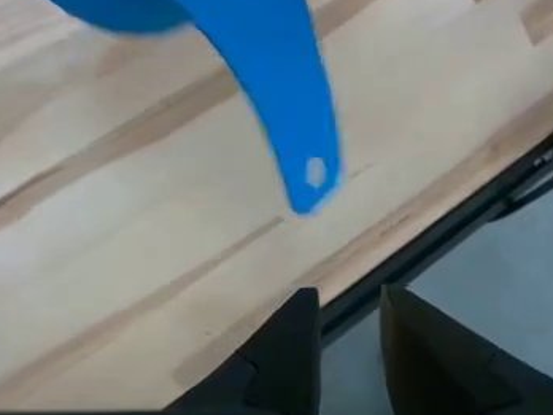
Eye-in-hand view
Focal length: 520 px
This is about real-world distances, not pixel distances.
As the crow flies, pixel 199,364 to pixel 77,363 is 63 mm.
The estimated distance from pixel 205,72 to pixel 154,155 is 51 mm.
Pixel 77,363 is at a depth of 269 mm.
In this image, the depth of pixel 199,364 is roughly 287 mm.
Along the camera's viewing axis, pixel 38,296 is 262 mm out.
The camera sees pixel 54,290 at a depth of 263 mm.
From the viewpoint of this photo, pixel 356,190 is 302 mm away.
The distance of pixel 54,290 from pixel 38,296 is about 8 mm.
